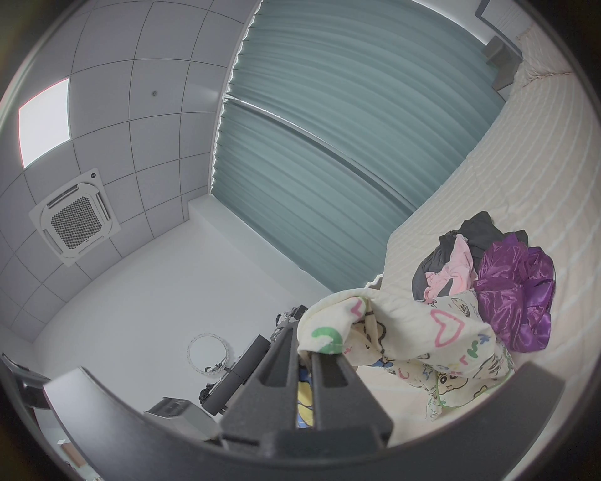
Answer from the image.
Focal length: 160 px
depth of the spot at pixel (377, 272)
Depth: 184 centimeters.

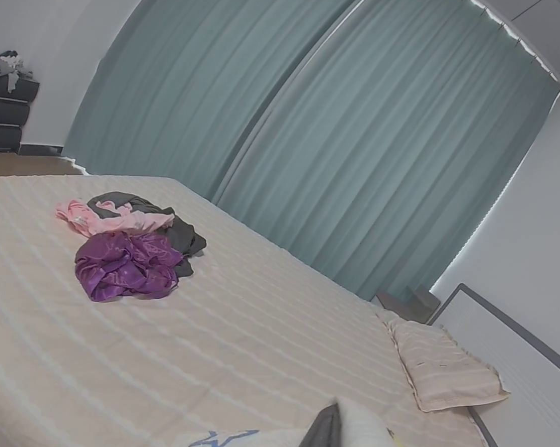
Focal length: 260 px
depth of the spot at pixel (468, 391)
Depth: 67 centimeters.

